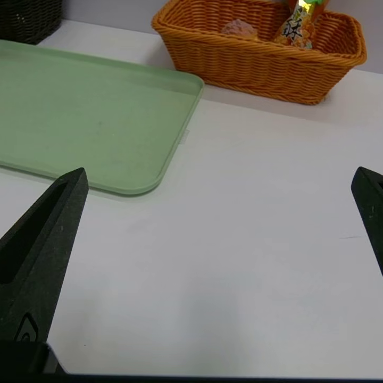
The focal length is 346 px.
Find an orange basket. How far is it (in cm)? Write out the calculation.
Pixel: (261, 59)
Edge pixels: (168, 52), (366, 52)
Size in the image = 366 - 168 = 198 px
Real size ≈ 26.8 cm
Distance from the camera = focal length · real size / size in the image = 346 · 26.8 / 198 = 46.8 cm
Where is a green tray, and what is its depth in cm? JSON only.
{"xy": [21, 112], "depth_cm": 44.6}
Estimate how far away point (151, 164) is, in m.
0.394
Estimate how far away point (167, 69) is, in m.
0.565
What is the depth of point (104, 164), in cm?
38.6
